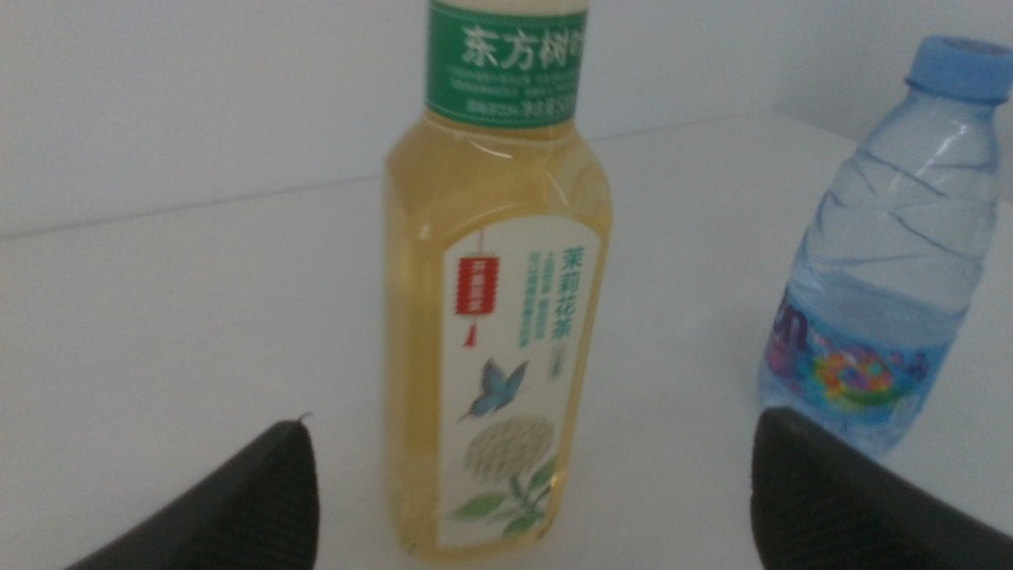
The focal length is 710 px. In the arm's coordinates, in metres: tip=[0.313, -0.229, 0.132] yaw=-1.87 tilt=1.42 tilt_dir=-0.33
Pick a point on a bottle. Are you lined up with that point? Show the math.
Bottle: at (884, 277)
Going straight down, the gripper lands: below the picture
Error right in the picture ≈ 0.137 m
Error up in the picture ≈ 0.133 m
Picture right, in the arm's axes = (cos(yaw), sin(yaw)) = (cos(-1.87), sin(-1.87)) = (-0.295, -0.956)
Picture up, in the arm's axes = (-sin(yaw), cos(yaw)) = (0.956, -0.295)
Move = error right * picture right + error up * picture up = 0.137 * (-0.295, -0.956) + 0.133 * (0.956, -0.295) = (0.087, -0.170) m
Target = tip + move = (0.313, -0.229) + (0.087, -0.170) = (0.400, -0.399) m
Distance to move = sqrt(0.087^2 + (-0.170)^2) = 0.191 m
Lined up (within 0.02 m)? 0.191 >= 0.02, so no
